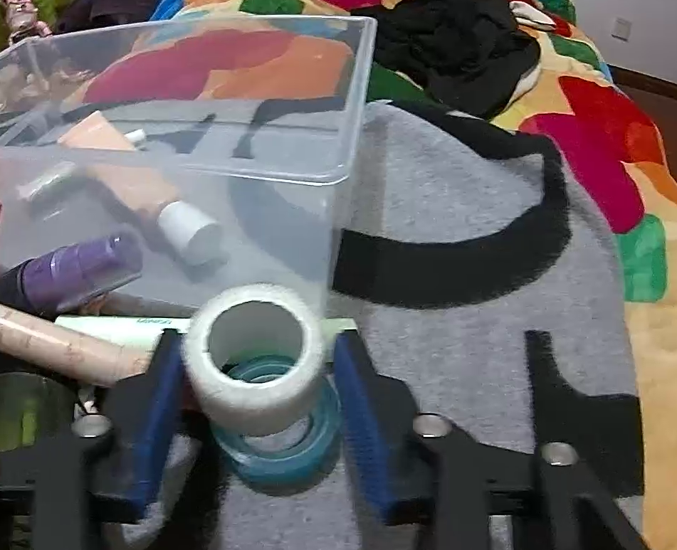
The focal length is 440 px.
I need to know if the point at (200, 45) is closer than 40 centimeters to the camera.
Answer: Yep.
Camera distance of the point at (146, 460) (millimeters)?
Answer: That's 70 millimeters.
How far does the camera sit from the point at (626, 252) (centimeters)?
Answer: It's 37.2 centimeters away.
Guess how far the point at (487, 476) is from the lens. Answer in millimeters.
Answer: Around 75 millimeters.
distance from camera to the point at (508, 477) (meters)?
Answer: 0.075 meters from the camera.
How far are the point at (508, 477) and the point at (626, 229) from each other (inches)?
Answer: That's roughly 16.3 inches.
